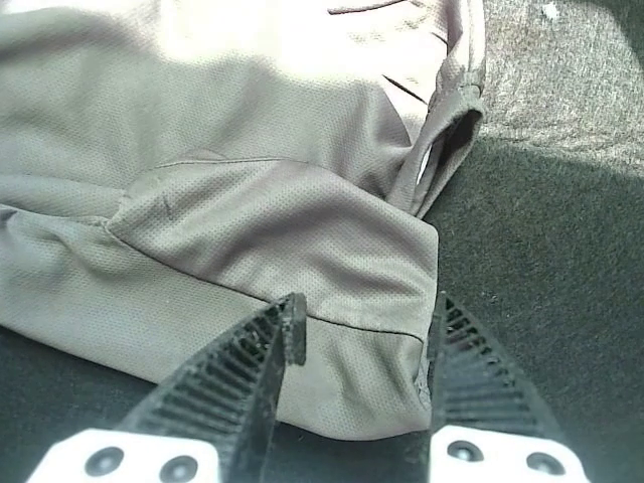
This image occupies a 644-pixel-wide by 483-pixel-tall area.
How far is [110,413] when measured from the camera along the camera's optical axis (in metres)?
0.191

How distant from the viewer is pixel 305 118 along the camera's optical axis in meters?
0.174

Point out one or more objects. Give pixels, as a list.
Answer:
- grey shirt (231,211)

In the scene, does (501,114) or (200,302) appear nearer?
(200,302)

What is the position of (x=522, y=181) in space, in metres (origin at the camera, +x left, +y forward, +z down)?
(-0.102, 0.227, -0.026)

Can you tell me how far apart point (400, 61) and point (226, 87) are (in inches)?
3.74

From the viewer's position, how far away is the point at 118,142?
0.171 m

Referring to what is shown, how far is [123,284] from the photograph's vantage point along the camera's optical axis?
161mm

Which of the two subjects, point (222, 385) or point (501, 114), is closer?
point (222, 385)

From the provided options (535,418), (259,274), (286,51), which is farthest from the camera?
(286,51)

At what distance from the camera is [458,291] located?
0.224 m

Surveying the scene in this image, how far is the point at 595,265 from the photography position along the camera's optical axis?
0.753 ft

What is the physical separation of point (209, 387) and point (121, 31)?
144mm

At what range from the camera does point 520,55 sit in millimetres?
228

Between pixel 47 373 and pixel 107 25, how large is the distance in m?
0.154

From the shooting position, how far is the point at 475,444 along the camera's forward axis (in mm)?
67

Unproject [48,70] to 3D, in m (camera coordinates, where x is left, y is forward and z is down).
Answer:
(0.098, 0.168, -0.060)

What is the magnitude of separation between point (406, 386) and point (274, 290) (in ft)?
0.176
